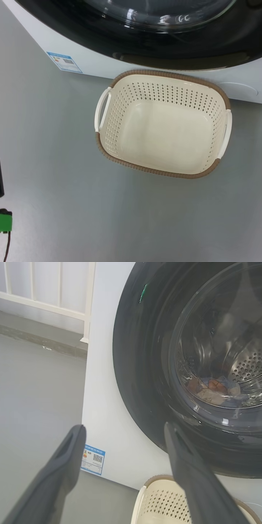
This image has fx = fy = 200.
Query: Estimate depth: the surface at (166, 493).
Result: Approximately 0.490 m.
Query: What distance separates the white washer at (102, 413) from the camera?
Result: Approximately 0.450 m.
Query: hey which is further back, the surface at (6, 393) or the surface at (211, 311)
Result: The surface at (6, 393).
